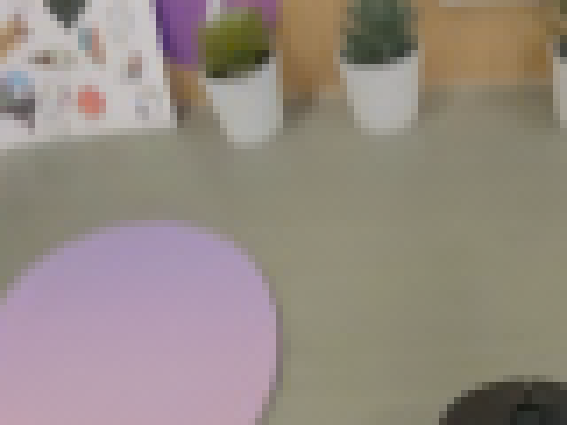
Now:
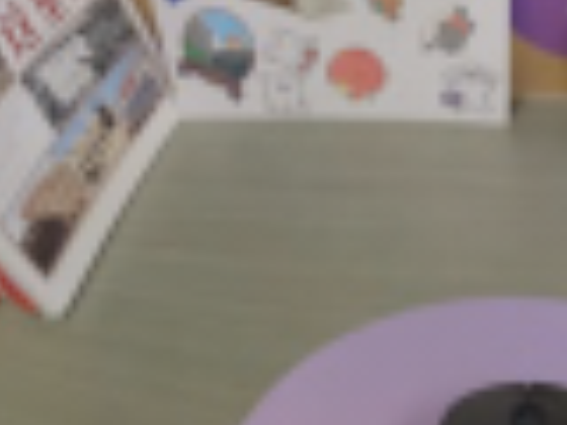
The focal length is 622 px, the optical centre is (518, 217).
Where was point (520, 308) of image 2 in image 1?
[141, 227]
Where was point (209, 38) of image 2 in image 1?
[13, 90]
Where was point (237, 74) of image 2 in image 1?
[30, 112]
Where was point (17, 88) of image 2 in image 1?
out of view
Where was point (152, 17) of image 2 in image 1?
out of view
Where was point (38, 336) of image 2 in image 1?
out of view
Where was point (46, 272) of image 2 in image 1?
out of view
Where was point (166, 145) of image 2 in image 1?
out of view
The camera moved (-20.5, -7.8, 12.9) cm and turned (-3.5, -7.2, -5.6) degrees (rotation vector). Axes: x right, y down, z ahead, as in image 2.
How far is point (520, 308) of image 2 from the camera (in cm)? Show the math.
In image 1: (141, 227)
Lens distortion: too large to triangulate
Depth ~ 26.0 cm
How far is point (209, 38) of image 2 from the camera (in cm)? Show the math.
In image 1: (13, 90)
Lens distortion: too large to triangulate
Depth ~ 32.2 cm
